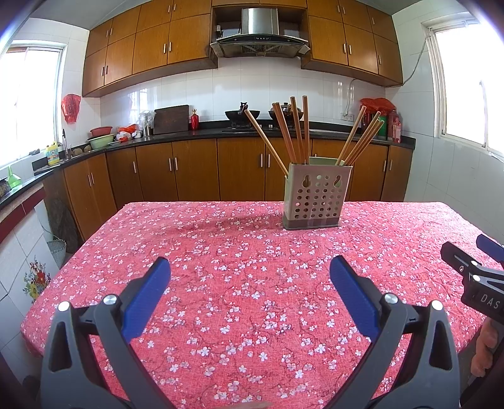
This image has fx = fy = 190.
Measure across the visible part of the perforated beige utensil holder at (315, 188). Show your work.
True span ≈ 15.6 cm
Edge pixels: (314, 228), (320, 157)
Span in the image = √((320 − 314)² + (228 − 157)²) = 71 px
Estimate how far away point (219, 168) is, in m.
1.54
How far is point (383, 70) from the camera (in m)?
1.28
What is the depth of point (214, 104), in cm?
183.9
